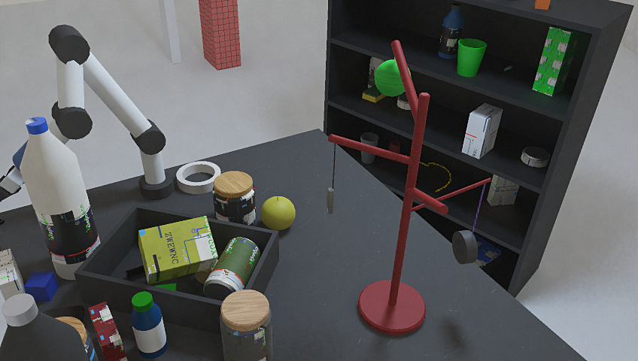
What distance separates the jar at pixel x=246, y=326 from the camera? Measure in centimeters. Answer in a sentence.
The camera is separated from the jar at pixel x=246, y=326 by 76 centimeters.

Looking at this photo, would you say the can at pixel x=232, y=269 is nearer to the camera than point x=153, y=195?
yes

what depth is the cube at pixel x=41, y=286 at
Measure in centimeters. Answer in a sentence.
The distance between the camera and the cube at pixel x=41, y=286 comes out to 93 centimeters.

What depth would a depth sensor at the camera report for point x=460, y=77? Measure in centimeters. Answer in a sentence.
From the look of it, point x=460, y=77 is 168 centimeters from the camera.

